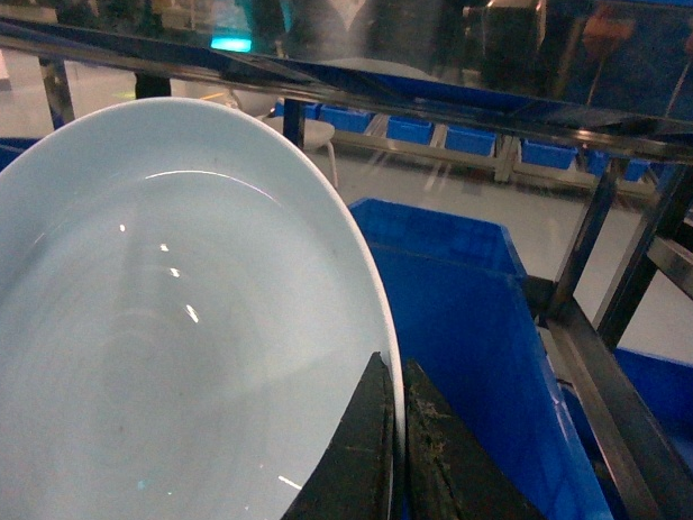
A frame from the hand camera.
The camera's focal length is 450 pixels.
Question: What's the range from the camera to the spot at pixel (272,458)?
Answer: Close to 11.3 cm.

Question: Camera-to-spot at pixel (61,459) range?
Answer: I'd estimate 13.3 cm.

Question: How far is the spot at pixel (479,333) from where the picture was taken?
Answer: Somewhere near 58.8 cm.

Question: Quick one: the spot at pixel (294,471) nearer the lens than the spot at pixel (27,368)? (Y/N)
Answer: Y

